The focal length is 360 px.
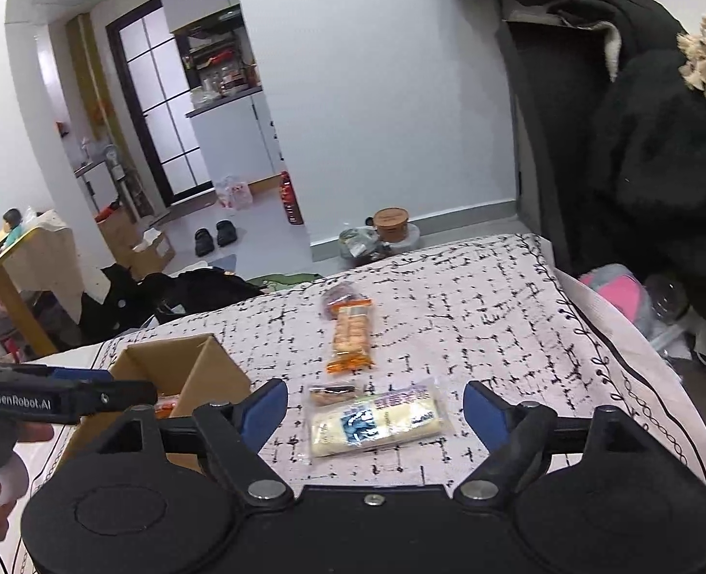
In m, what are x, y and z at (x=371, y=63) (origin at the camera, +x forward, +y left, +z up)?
(1.160, -0.058, 0.829)

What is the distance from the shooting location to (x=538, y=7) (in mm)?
767

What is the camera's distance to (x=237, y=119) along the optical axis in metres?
2.310

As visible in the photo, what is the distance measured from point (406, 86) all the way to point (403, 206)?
50.5cm

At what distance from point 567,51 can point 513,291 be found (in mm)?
332

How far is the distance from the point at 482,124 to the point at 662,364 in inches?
51.33

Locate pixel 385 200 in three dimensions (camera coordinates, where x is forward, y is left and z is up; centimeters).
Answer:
(148.4, -13.5, 36.0)

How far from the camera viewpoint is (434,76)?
46.74 inches

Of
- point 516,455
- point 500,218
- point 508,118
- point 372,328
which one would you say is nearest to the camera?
point 516,455

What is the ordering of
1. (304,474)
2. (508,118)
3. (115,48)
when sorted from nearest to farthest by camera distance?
(304,474)
(508,118)
(115,48)

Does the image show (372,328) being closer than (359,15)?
Yes

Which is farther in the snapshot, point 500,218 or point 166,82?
point 166,82

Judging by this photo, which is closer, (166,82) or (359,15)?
(359,15)

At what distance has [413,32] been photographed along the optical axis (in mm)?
1085

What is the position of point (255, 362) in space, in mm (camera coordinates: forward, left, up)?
(445, 125, -96)

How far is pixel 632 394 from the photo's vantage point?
0.765 ft

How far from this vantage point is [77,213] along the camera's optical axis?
4.758 ft

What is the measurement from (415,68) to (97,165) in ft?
8.489

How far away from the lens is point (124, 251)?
71.40 inches

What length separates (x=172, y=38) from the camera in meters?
2.261

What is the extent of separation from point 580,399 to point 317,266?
1.339 metres

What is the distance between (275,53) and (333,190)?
0.612 meters

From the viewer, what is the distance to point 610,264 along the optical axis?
1.069ft
